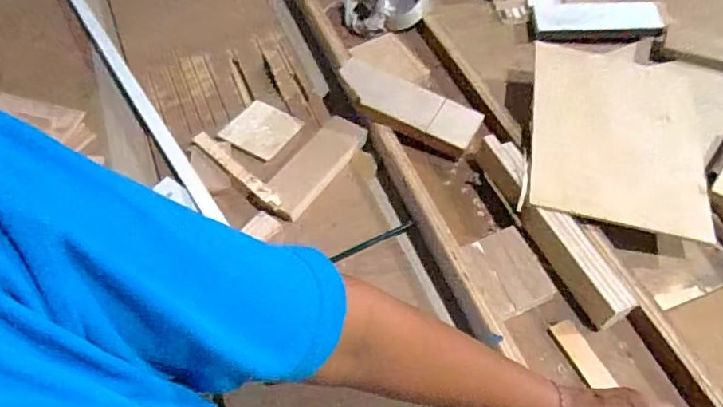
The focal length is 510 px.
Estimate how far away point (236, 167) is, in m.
0.601
